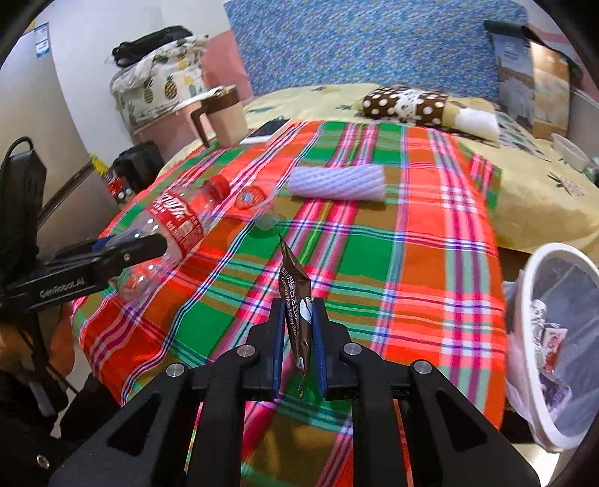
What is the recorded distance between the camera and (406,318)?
14.7cm

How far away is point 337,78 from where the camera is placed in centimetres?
110.6

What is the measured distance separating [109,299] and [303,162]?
332 mm

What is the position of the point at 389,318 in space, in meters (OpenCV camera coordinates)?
(0.070, 0.050, 0.150)

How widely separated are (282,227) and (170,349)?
16.4 centimetres

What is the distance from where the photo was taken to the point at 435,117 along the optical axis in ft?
1.707

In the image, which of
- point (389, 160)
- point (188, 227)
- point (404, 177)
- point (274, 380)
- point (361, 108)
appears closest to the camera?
point (274, 380)

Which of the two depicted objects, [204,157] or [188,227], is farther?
[204,157]

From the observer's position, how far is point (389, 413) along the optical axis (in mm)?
47

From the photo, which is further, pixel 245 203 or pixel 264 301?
pixel 245 203

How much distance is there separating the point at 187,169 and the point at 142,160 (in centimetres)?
78.9

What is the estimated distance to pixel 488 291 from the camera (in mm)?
137

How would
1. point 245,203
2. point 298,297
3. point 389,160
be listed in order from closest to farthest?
point 298,297, point 245,203, point 389,160

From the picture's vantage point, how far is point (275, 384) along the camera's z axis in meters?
0.066

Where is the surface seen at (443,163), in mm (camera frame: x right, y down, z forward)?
(211, -120, 257)

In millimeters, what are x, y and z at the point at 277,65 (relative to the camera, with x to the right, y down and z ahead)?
(-101, -1181, 1141)

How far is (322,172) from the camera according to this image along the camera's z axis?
0.796ft

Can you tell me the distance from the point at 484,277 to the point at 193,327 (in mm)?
252

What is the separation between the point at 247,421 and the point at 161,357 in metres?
0.095

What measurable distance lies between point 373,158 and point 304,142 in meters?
0.138

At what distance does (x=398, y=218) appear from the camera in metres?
0.214

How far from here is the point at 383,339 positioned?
13.9cm
